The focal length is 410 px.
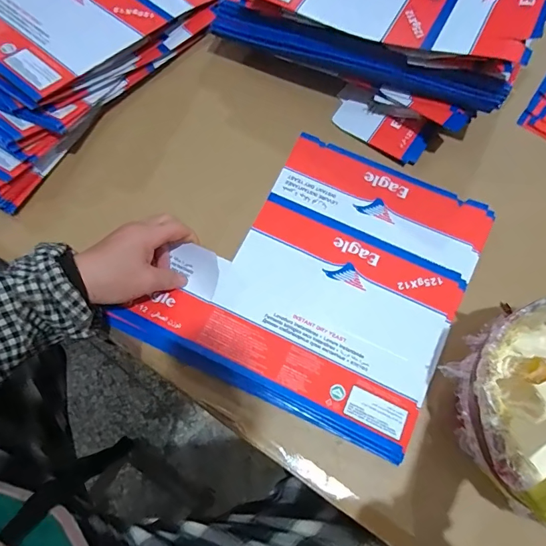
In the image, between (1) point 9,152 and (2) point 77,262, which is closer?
(2) point 77,262

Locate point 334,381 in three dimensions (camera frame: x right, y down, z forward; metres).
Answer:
(0.061, 0.107, 0.403)

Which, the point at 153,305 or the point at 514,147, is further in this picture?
the point at 514,147

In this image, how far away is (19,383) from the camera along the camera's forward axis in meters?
0.469

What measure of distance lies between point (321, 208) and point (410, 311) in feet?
0.503

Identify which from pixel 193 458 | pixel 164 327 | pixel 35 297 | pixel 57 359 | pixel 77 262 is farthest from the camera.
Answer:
pixel 193 458

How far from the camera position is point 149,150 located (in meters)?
0.489

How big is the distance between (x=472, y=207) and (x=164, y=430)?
965 millimetres

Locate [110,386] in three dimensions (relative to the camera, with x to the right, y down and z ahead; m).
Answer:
(-0.455, 0.318, 1.139)

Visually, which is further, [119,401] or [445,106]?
[119,401]

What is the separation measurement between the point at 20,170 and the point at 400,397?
0.478 meters

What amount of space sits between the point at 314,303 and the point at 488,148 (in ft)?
0.962

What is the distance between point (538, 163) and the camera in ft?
1.619

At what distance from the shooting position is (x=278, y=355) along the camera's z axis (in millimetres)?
409

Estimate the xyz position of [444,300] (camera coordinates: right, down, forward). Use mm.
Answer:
(186, 30, 441)

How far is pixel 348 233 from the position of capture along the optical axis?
0.467 m

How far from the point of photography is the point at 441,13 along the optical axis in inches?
16.77

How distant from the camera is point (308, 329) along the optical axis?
16.67 inches

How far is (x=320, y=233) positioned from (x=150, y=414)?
873mm

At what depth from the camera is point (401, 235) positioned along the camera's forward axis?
18.19 inches

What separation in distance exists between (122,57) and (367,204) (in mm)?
346

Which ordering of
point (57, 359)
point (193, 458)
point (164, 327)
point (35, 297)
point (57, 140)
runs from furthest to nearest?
point (193, 458), point (57, 359), point (57, 140), point (164, 327), point (35, 297)

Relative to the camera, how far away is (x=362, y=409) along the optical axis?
39.4cm
